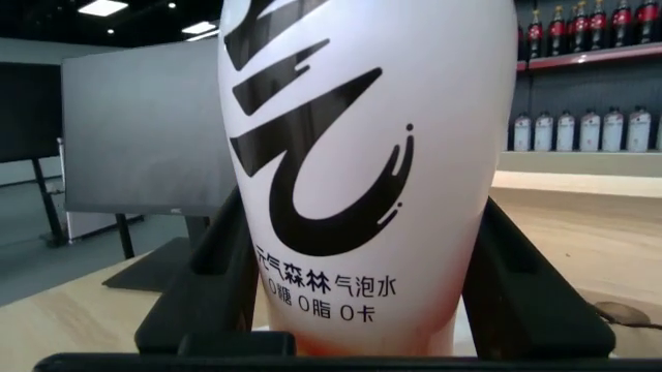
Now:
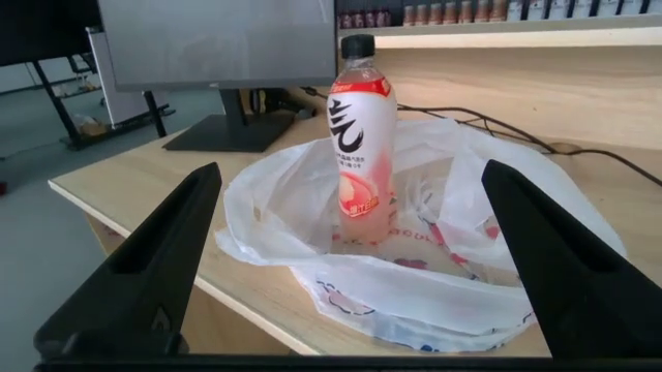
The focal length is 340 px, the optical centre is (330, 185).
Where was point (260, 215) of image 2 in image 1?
out of view
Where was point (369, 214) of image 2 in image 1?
out of view
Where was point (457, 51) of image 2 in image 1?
hidden
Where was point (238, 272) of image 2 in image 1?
out of view
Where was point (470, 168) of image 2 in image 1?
out of view
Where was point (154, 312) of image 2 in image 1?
on the gripper
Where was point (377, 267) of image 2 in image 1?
out of view
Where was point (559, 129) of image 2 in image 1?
[603, 283]
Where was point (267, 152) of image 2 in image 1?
hidden
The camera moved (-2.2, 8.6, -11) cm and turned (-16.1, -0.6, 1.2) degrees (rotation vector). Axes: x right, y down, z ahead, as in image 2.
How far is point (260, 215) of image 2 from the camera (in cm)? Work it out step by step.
Match in image 1: out of view, so can't triangulate
Estimated depth ~ 35.7 cm
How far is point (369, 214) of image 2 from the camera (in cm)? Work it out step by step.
Match in image 1: out of view, so can't triangulate
Estimated depth ~ 35.3 cm
